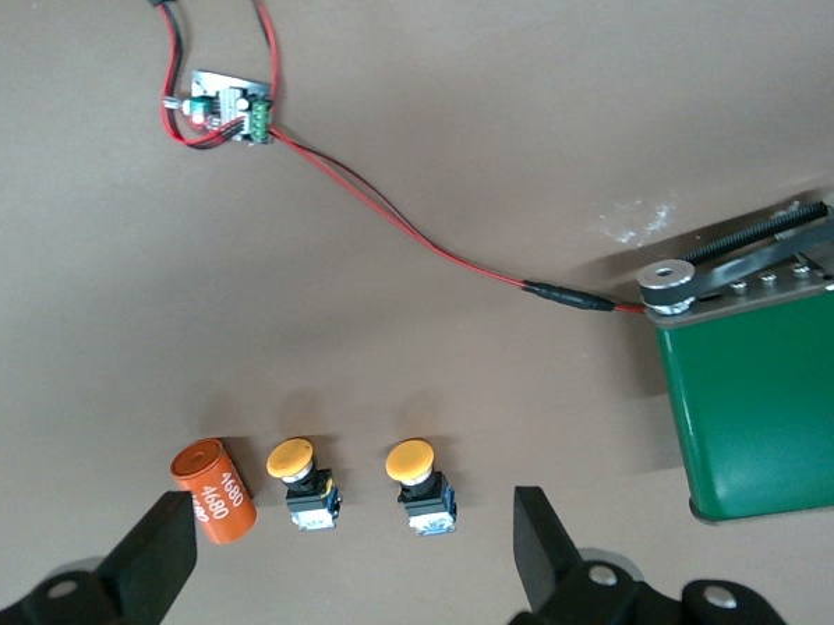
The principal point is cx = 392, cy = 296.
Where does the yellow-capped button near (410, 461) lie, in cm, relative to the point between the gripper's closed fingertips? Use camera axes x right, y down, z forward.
[2.5, 6.4, 25.1]
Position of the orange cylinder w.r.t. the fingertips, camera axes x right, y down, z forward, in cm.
[-14.2, 7.8, 26.9]
